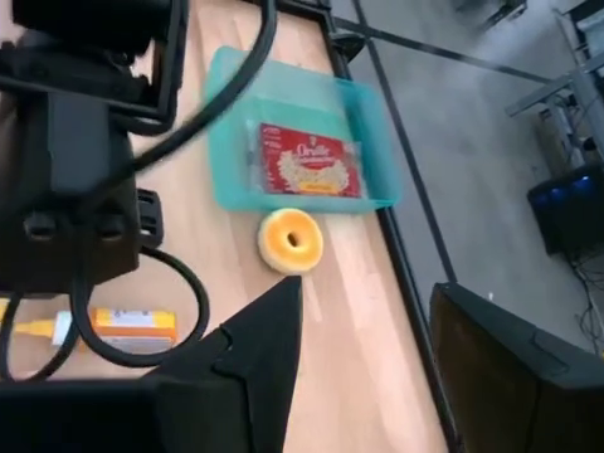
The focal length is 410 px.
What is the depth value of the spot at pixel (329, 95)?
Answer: Approximately 60 cm.
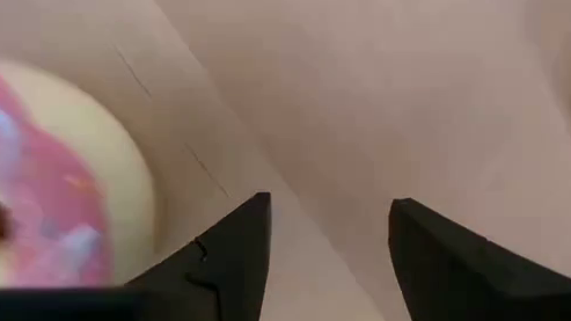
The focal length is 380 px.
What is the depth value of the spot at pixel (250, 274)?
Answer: Approximately 8 cm.
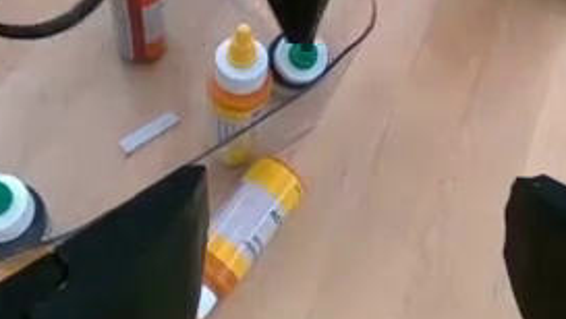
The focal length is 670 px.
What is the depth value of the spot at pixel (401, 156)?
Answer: Approximately 44 cm.
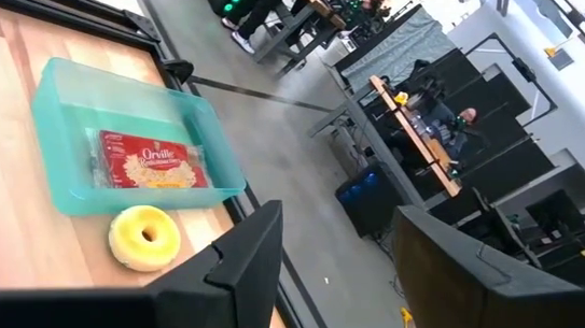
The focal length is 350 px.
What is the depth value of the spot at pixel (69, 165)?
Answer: Approximately 37 cm.
